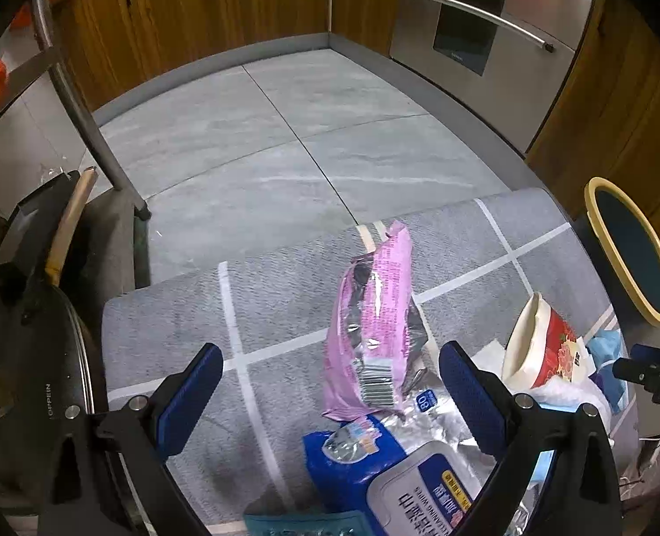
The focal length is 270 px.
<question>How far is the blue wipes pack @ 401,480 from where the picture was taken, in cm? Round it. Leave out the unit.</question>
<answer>11</answer>
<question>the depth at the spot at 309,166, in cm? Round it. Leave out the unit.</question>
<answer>58</answer>
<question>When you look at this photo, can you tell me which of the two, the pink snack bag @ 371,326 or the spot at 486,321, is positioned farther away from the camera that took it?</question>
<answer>spot at 486,321</answer>
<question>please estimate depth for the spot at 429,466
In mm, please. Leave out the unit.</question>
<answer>114</answer>
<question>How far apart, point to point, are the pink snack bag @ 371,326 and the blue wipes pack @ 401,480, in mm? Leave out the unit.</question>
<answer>89</answer>
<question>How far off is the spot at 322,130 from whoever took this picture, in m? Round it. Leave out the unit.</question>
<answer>0.65</answer>
